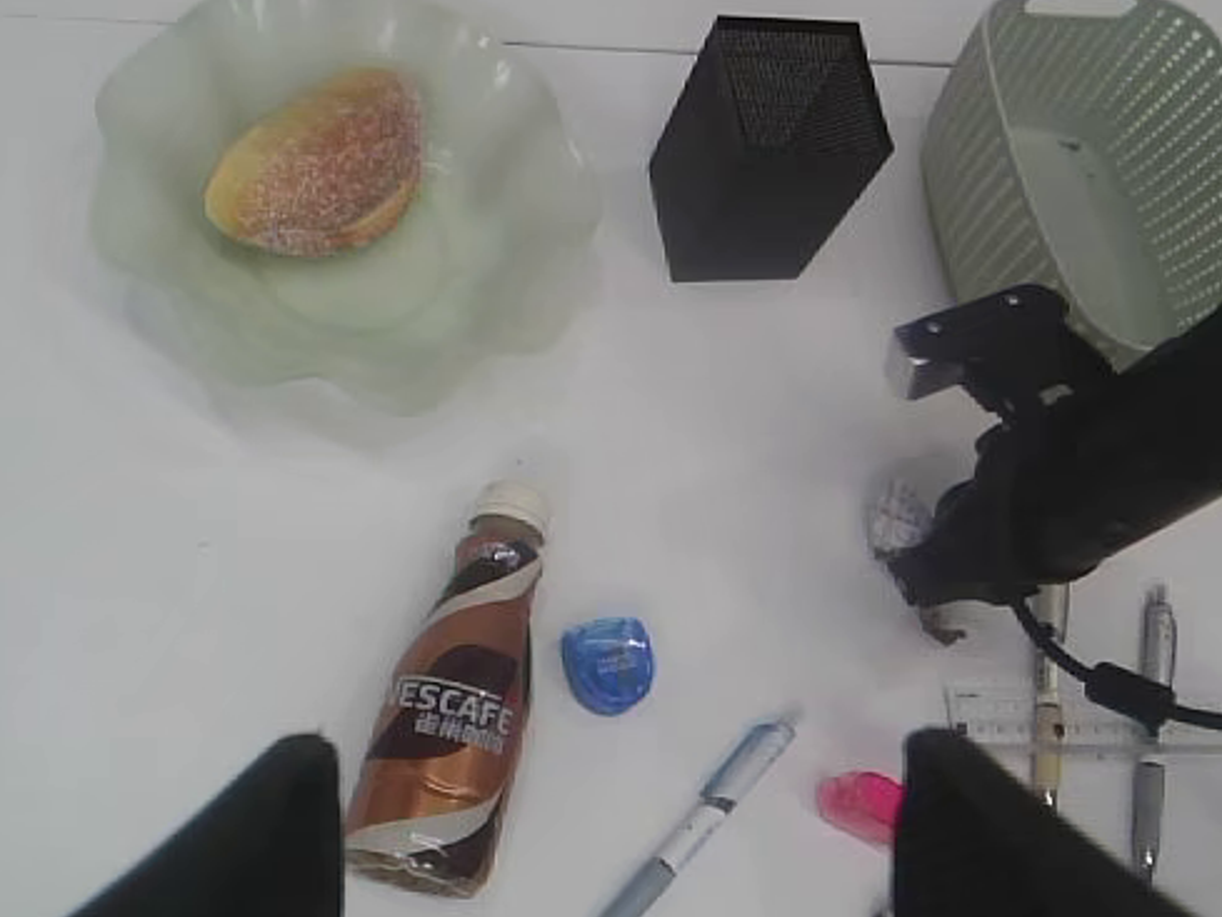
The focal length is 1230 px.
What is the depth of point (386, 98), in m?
0.540
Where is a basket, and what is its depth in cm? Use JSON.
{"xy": [1105, 168], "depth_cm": 71.5}
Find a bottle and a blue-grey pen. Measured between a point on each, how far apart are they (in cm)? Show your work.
Bottle: pixel (451, 730), depth ≈ 45.5 cm
Blue-grey pen: pixel (765, 738), depth ≈ 53.6 cm
Offset in the image plane ≈ 12.9 cm
Depth offset = 53.6 − 45.5 = 8.1 cm
Straight-line distance = √(offset in the image plane² + depth offset²) = √(12.9² + 8.1²) = 15.2 cm
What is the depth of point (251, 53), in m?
0.560
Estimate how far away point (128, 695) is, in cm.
48.8
